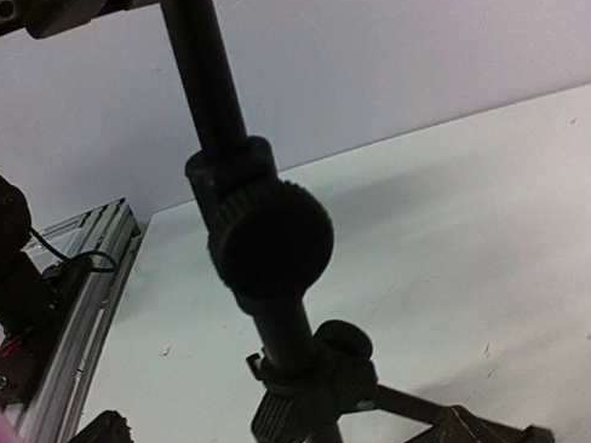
To be in line with the mic stand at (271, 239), the fingertips should slide 0.2 centimetres to the left.
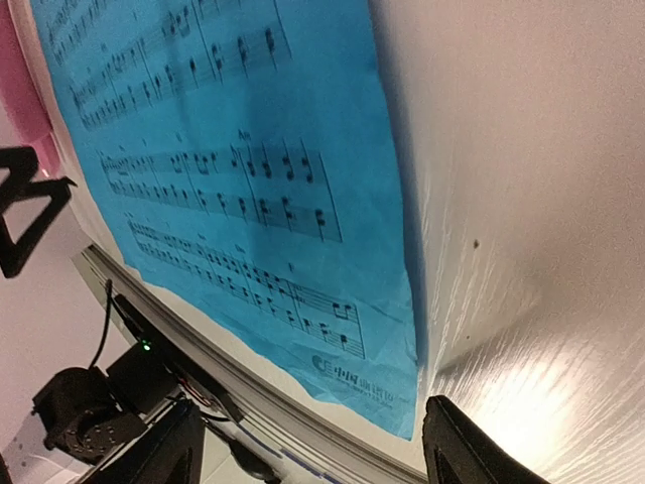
To be in line with the top sheet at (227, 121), the fingertips should slide 2.2 centimetres to the left.
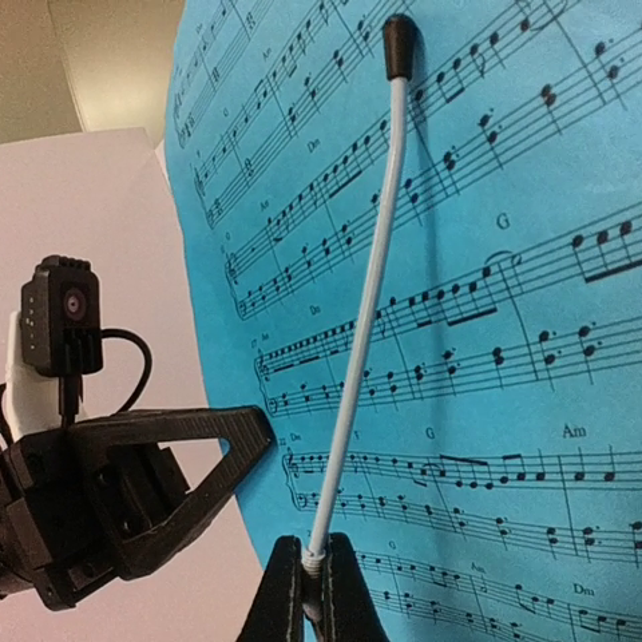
To be in line with the music sheet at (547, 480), the fingertips should slide 4.3 centimetres to the right.
